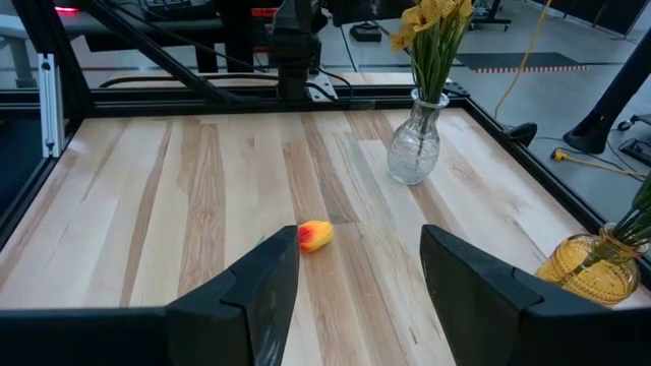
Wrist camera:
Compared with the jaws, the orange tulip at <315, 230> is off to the left.
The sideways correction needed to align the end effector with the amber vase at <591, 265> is 19 centimetres right.
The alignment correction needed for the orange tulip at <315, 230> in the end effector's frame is 3 centimetres left and 13 centimetres down.
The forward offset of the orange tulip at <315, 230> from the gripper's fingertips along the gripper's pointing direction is 25 centimetres.
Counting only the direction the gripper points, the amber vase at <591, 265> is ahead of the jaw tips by 11 centimetres.
